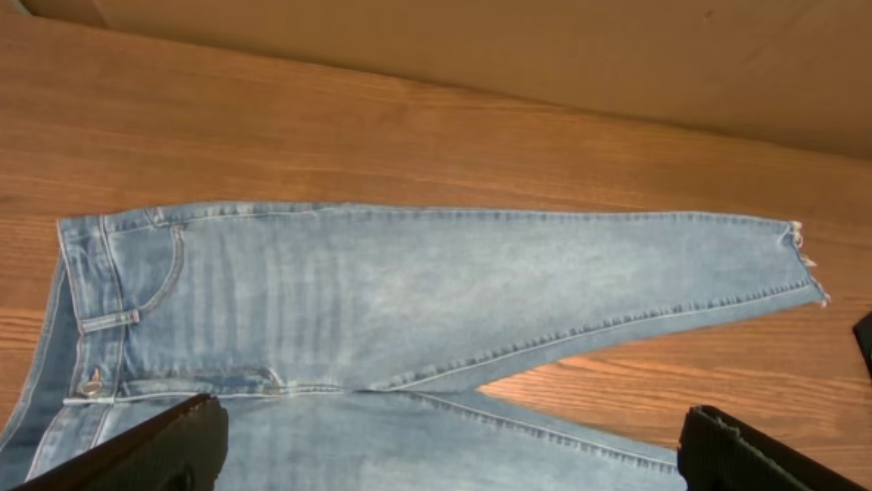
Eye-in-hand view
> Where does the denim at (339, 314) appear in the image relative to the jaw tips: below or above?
Above
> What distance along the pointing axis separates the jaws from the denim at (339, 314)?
0.37 metres
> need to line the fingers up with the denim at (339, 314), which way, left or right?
Left
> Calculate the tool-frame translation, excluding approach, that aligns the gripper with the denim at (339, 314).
Left 0.13 metres, down 0.22 metres
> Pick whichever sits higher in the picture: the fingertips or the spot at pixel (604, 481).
The fingertips
